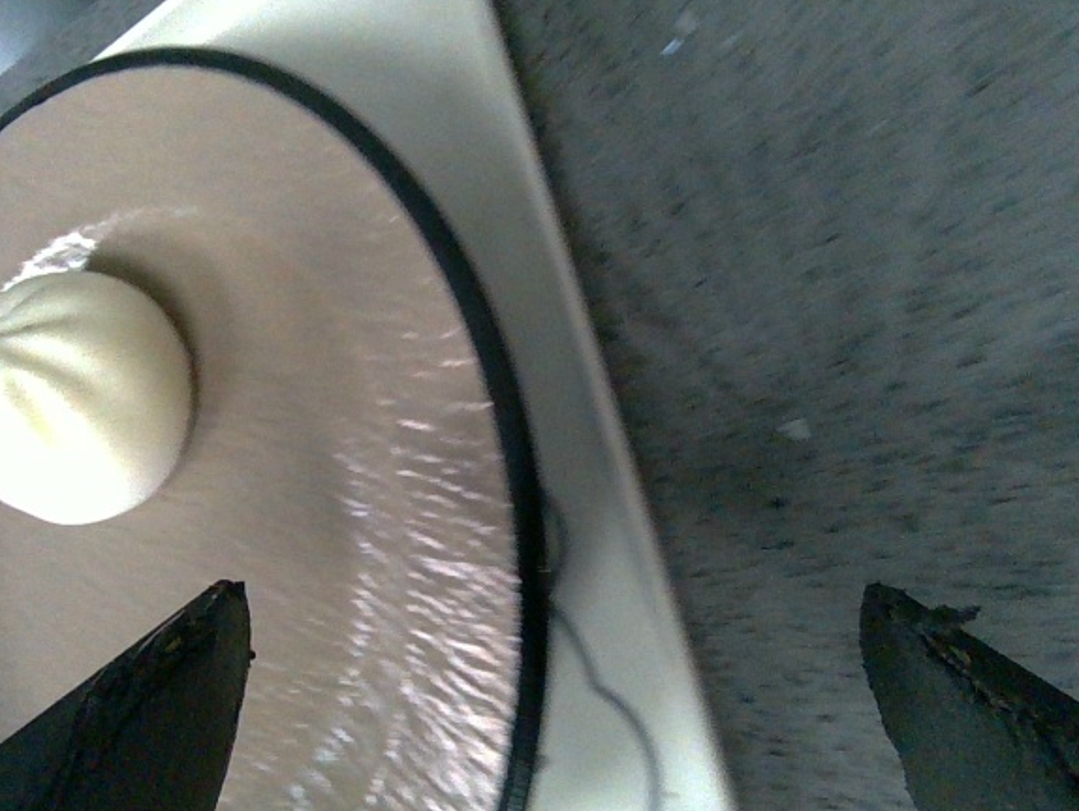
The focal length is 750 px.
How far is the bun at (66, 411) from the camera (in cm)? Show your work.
Real span ≈ 5.9 cm
Endpoints: (26, 513), (119, 281)
Span in the image = √((119 - 26)² + (513 - 281)²) = 250 px
Depth = focal length · real span / span in the image = 750 · 5.9 / 250 = 17.7 cm
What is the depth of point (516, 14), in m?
0.18
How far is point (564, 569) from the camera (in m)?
0.16
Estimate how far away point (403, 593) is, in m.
0.17
